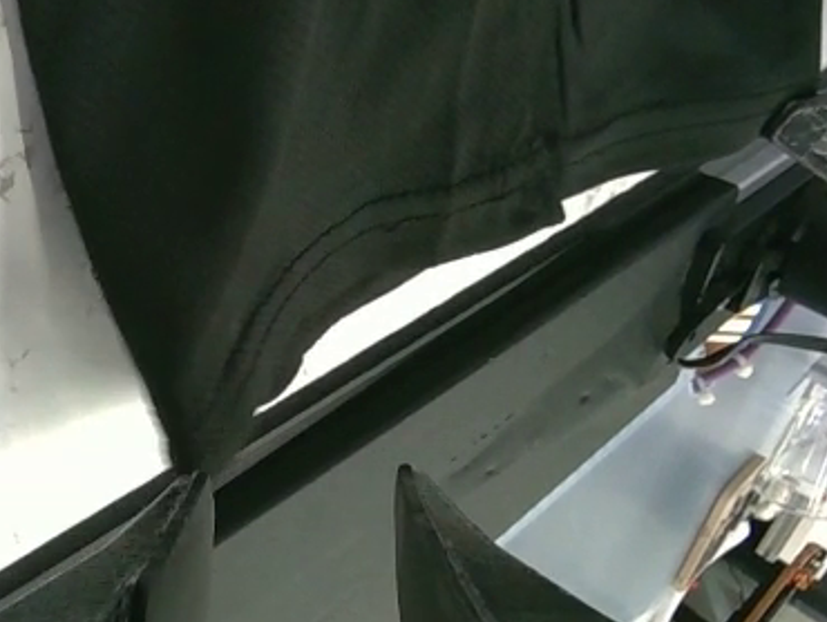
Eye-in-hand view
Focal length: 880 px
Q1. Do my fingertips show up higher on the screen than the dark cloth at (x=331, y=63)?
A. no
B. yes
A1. A. no

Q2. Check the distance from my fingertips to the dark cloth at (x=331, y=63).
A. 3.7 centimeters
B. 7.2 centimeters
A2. B. 7.2 centimeters

